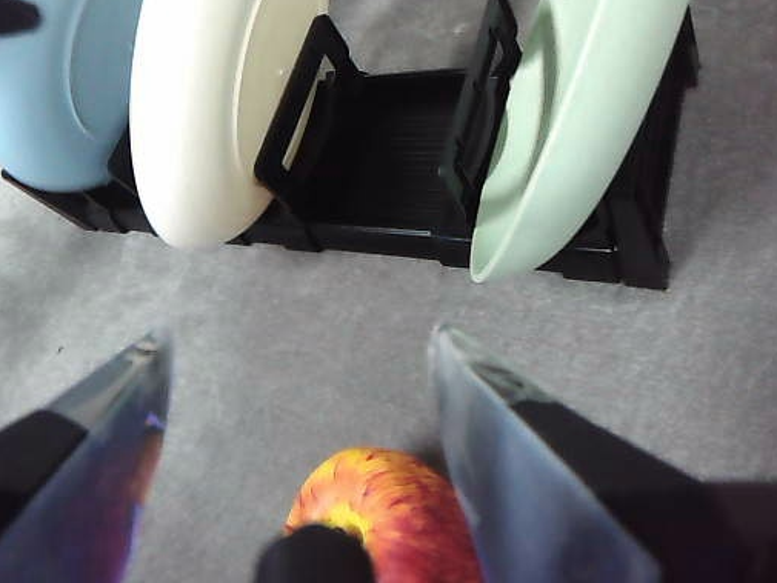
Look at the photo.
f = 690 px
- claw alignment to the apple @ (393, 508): 3.1 centimetres right, 11.0 centimetres down
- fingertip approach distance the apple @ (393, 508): 7.2 centimetres
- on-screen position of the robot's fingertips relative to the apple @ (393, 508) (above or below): above
